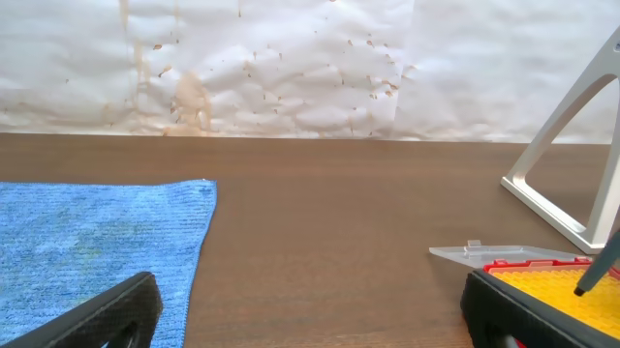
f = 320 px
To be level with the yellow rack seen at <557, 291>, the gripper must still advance 15 centimetres.
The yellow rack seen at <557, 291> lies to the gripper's right.
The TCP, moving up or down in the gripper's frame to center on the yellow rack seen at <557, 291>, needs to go 15 centimetres down.
